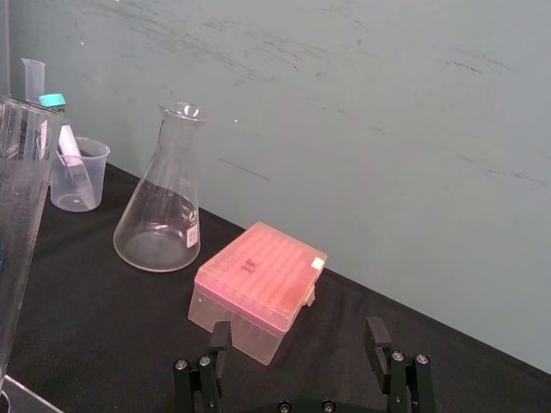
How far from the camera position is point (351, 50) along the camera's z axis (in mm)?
585

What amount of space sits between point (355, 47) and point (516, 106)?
0.899ft

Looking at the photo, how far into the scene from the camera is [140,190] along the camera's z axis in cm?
31.2

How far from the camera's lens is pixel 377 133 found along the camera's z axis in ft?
2.01

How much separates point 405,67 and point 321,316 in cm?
44.4

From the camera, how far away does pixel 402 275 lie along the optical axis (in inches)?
27.02

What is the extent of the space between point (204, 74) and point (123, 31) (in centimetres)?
21.1

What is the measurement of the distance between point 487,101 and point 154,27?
0.65 m

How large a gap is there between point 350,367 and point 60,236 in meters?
0.30

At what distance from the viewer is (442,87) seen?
1.820 ft

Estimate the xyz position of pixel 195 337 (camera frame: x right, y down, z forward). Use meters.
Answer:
(-0.069, 0.104, 0.279)

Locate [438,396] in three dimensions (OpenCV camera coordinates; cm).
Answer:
(14.6, 16.9, 30.7)

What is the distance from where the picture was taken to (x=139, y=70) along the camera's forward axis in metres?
0.74

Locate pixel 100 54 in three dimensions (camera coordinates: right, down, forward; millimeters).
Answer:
(-403, -355, 757)

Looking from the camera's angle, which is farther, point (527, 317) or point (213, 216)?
point (527, 317)

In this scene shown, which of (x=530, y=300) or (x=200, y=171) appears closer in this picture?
(x=530, y=300)

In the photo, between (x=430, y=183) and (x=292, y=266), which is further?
(x=430, y=183)

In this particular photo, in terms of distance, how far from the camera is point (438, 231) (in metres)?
0.63

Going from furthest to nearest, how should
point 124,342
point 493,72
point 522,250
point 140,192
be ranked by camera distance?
1. point 522,250
2. point 493,72
3. point 140,192
4. point 124,342

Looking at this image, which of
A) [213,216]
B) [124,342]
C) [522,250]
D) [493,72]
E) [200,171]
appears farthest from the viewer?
[200,171]

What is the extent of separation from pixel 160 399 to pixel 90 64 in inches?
31.54

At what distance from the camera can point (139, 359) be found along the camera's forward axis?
247mm

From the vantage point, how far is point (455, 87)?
549 mm
